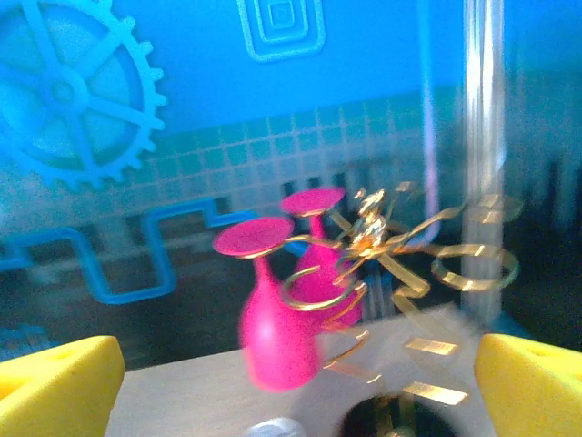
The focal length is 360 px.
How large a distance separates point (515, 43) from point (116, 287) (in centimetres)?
71.3

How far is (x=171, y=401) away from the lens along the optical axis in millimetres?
562

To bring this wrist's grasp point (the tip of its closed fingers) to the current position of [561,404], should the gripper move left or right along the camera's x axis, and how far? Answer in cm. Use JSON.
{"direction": "right", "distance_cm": 4.8}

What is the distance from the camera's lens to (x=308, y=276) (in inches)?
17.09

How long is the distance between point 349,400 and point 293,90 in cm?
45.6

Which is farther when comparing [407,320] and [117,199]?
[407,320]

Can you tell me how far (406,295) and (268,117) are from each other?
41.3 cm

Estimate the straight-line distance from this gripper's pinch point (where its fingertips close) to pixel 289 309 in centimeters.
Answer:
27.9

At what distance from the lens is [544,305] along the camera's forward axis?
1.706ft

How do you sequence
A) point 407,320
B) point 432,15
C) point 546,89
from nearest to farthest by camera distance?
1. point 546,89
2. point 432,15
3. point 407,320

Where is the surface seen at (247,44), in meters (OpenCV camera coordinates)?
(-0.063, -0.250, 0.497)

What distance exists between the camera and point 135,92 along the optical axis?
1.665 feet

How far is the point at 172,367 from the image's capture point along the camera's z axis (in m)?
0.633

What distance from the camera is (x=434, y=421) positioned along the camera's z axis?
0.428 metres

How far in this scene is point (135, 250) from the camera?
1.949ft

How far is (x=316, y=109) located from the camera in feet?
1.767

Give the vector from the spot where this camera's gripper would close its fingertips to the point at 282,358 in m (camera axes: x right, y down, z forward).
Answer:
(-0.012, 0.104, 0.269)

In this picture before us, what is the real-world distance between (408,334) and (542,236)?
0.255 m

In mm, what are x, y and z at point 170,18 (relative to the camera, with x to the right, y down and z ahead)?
(-165, -276, 478)

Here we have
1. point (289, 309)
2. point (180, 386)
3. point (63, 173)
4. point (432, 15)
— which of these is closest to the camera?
point (289, 309)

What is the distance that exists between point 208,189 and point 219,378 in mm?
312

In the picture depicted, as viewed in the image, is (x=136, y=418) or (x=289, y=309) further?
(x=136, y=418)

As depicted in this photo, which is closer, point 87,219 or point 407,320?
point 87,219

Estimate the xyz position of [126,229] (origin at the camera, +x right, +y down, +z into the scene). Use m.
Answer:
(-0.271, 0.013, 0.580)

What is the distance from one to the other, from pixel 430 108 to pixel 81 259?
61.7cm

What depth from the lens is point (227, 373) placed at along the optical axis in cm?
59.5

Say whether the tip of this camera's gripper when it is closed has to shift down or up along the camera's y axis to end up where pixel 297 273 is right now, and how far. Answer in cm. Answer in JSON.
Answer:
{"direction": "down", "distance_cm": 2.8}
